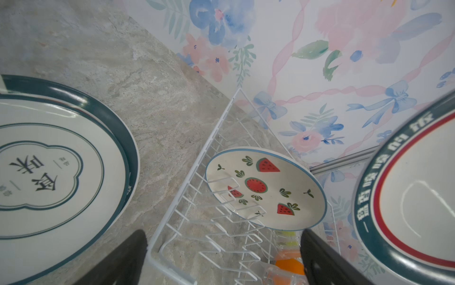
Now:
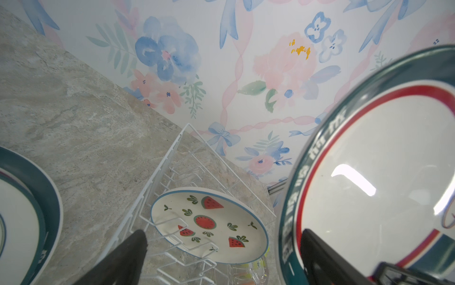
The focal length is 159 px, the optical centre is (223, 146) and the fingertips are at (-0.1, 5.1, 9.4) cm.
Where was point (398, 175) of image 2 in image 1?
out of view
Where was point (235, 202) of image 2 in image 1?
[297, 165]
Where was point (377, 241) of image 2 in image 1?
out of view
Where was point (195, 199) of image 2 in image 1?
[250, 160]
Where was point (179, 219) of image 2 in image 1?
[232, 178]
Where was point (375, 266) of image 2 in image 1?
out of view
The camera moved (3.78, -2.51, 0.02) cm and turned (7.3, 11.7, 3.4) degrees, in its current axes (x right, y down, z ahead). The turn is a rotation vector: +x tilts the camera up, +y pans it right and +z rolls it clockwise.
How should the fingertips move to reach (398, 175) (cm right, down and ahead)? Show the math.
In image 1: out of view, so can't triangulate
Estimated depth ≈ 11.5 cm
Right of the camera ≈ 12.6 cm
Down from the camera ≈ 1.9 cm
From the fingertips = (right, down, depth) - fingertips = (12.6, 1.9, 11.5) - (-0.1, 5.1, 9.4) = (12.7, -3.2, 2.1) cm
If I closed now, would that point be between the fingertips? no
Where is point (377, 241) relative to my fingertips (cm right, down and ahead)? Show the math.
In image 1: out of view, so can't triangulate
Estimated depth ≈ 12.6 cm
Right of the camera ≈ 12.2 cm
Down from the camera ≈ 7.0 cm
From the fingertips = (right, down, depth) - fingertips = (12.2, 7.0, 12.6) - (-0.1, 5.1, 9.4) = (12.3, 1.9, 3.2) cm
If I closed now, would that point be between the fingertips? no
